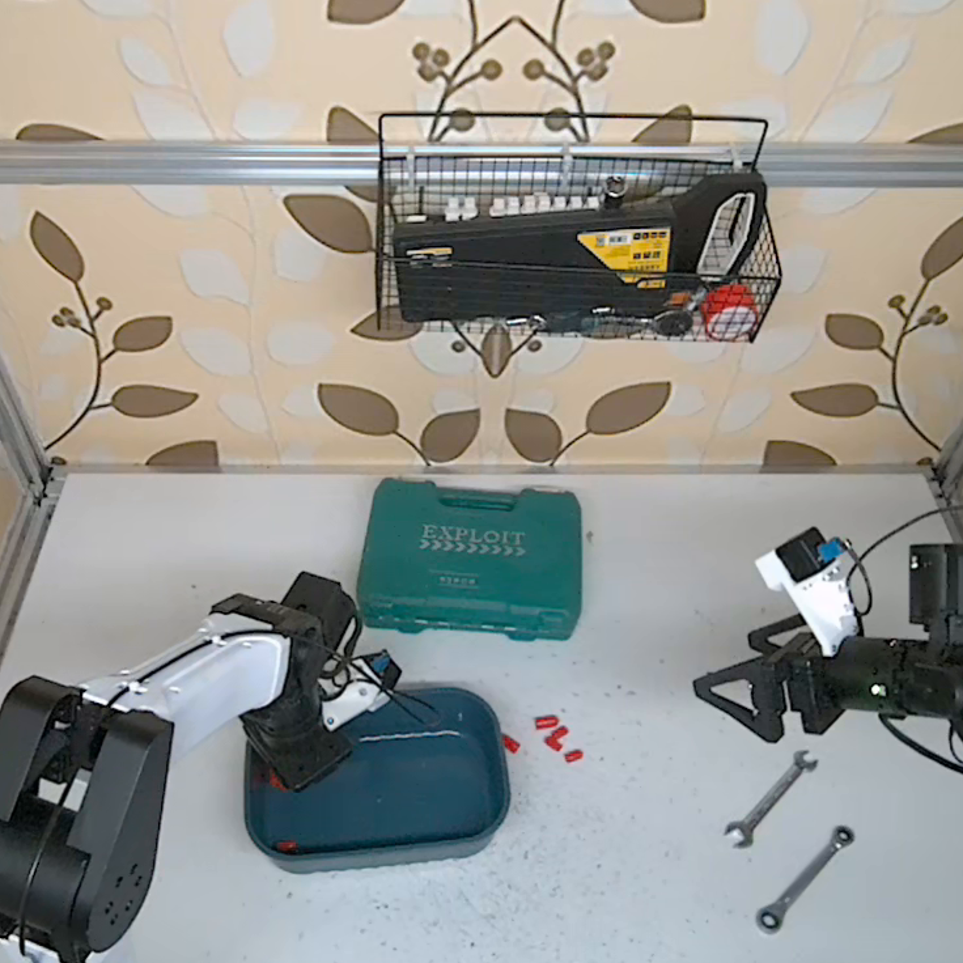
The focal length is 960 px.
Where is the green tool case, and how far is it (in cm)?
(433, 560), 108.1 cm
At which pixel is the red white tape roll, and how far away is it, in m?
(729, 310), 0.875 m
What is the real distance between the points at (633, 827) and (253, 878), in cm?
36.6
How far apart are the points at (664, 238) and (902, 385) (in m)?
0.498
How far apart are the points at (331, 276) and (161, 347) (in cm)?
23.2
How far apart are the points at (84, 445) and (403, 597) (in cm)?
50.8
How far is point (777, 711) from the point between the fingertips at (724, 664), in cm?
10.5
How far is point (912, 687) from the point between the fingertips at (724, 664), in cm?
16.4
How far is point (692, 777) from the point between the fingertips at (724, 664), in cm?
19.5
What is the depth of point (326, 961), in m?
0.855
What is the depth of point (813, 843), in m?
0.925
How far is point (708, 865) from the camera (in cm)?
90.5
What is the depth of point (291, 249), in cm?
101.9
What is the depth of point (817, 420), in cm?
120.5
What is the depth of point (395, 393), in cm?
117.5
